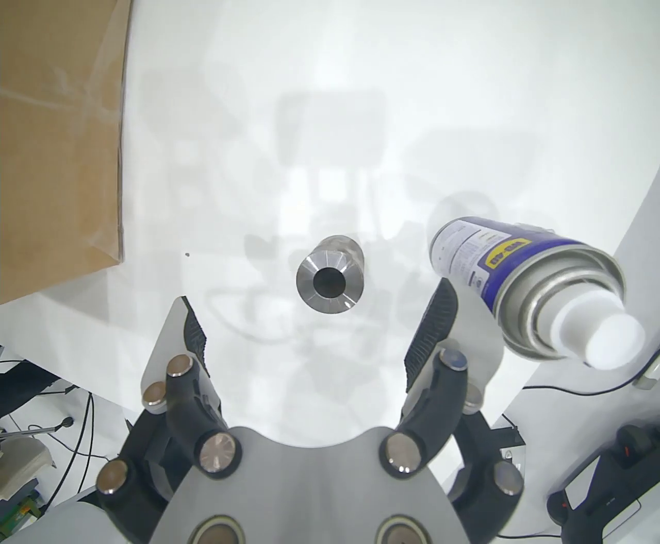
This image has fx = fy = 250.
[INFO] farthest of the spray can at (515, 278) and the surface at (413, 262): The surface at (413, 262)
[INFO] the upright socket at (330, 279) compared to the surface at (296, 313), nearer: The upright socket at (330, 279)
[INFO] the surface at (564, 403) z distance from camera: 83.5cm
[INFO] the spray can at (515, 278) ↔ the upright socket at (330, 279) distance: 8.6cm
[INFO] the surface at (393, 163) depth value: 15.6cm
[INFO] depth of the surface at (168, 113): 17.2cm
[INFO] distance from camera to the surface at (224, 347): 23.6cm
